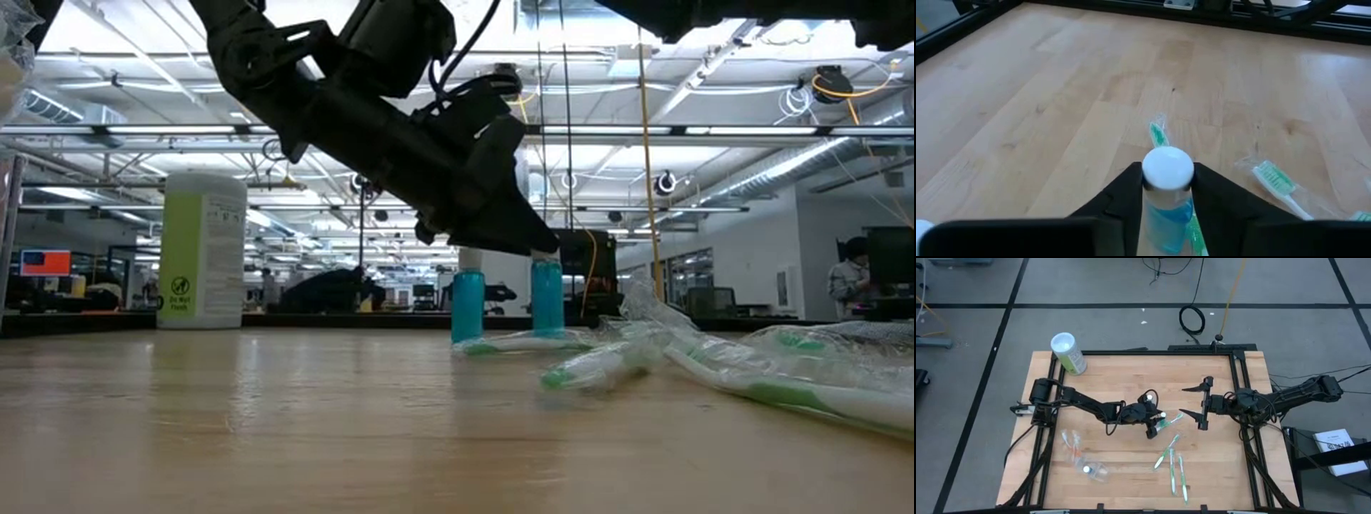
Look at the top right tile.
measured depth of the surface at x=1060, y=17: 0.406 meters
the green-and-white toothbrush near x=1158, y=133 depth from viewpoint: 0.226 meters
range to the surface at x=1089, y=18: 0.404 meters
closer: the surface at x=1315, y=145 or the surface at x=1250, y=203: the surface at x=1250, y=203
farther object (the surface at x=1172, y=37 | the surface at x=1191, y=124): the surface at x=1172, y=37
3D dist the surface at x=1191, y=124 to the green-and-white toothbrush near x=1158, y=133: 0.037 meters
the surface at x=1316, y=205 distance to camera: 0.180 meters
